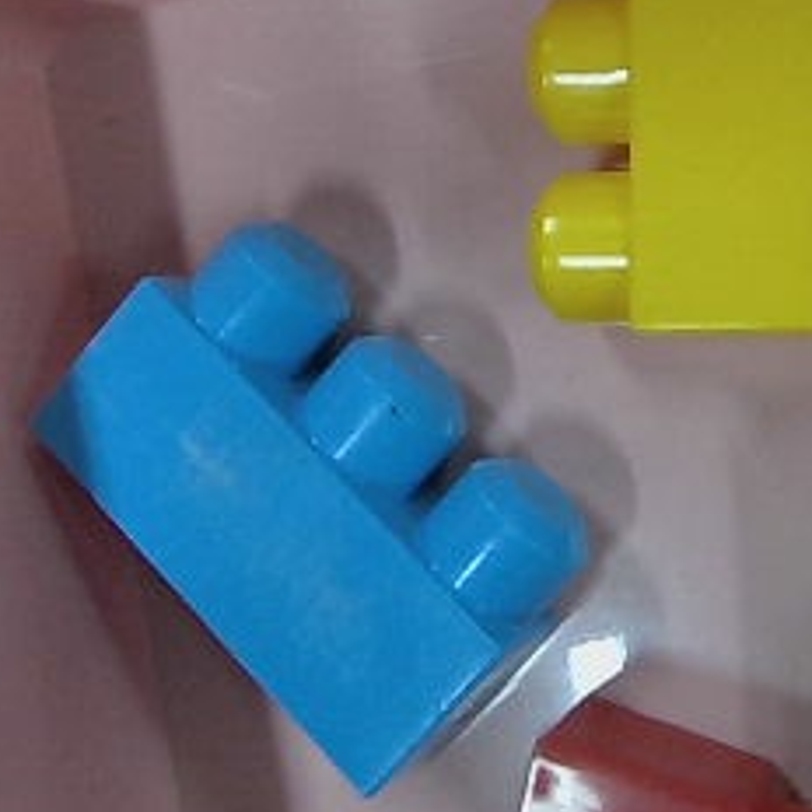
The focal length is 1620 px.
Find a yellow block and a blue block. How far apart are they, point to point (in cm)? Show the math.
Yellow block: pixel (726, 64), depth ≈ 26.3 cm
Blue block: pixel (260, 477), depth ≈ 28.4 cm
Gap across the image ≈ 10.6 cm
Depth gap = 28.4 - 26.3 = 2.1 cm
Straight-line distance = sqrt(gap across the image^2 + depth gap^2) = sqrt(10.6^2 + 2.1^2) = 10.8 cm
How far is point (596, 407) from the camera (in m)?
0.301
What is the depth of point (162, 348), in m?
0.290
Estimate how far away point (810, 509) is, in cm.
29.0
